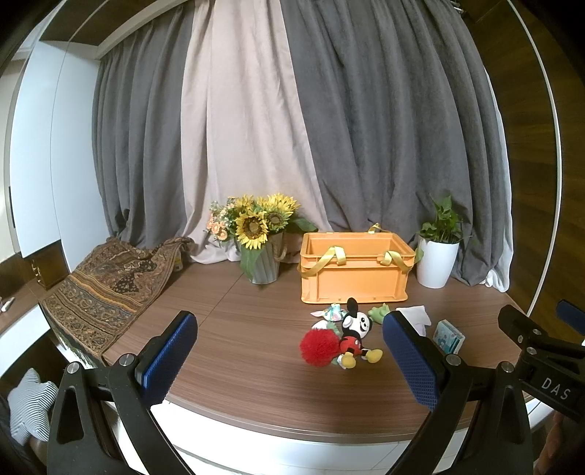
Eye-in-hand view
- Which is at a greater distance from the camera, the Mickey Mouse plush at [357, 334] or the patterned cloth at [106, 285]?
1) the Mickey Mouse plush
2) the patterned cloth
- 2
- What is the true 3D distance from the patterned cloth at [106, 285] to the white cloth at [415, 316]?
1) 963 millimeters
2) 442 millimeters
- 1
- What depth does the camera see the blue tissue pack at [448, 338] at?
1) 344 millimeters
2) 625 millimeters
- 1
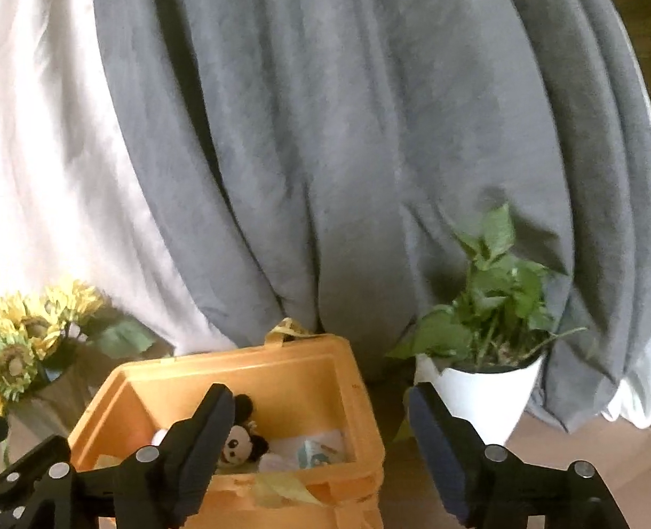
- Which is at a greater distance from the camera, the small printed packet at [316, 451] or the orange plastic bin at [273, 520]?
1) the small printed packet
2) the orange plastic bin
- 1
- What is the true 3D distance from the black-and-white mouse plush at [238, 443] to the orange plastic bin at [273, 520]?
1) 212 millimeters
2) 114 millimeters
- 2
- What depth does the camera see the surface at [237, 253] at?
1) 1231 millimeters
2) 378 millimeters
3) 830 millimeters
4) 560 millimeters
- 2
